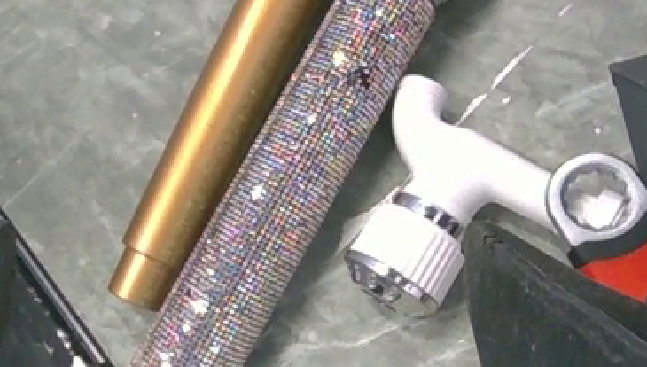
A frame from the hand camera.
Looking at pixel (553, 291) and pixel (6, 249), the one further back is pixel (6, 249).
The distance between the lens and pixel (341, 100) is twelve inches.
Comparing pixel (176, 252) with pixel (54, 46), the nearer to the camera is pixel (176, 252).
